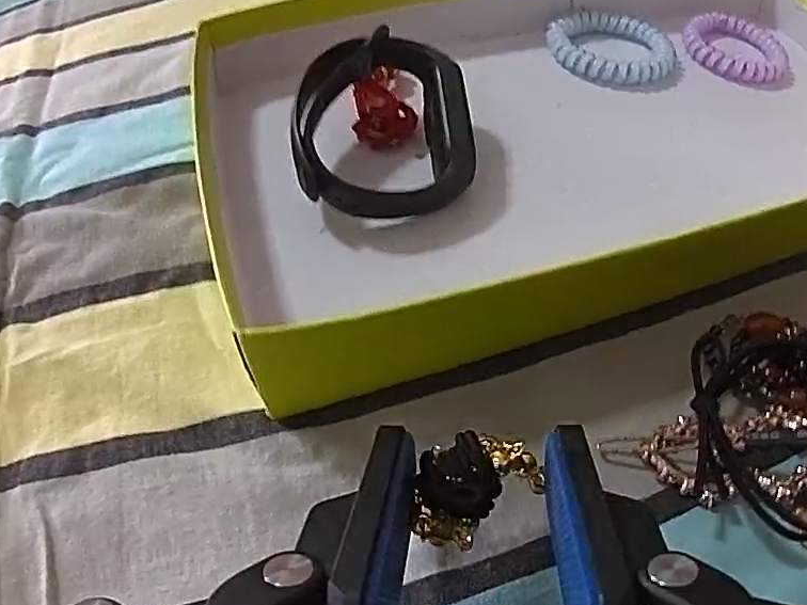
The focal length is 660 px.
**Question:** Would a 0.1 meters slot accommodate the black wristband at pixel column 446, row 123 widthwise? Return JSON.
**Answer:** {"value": true}

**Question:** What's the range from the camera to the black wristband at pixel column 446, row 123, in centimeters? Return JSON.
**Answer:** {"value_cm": 19.4}

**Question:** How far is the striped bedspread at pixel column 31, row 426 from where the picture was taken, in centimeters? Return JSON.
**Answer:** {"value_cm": 14.1}

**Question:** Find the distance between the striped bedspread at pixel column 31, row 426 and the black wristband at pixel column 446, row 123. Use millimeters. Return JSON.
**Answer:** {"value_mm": 149}

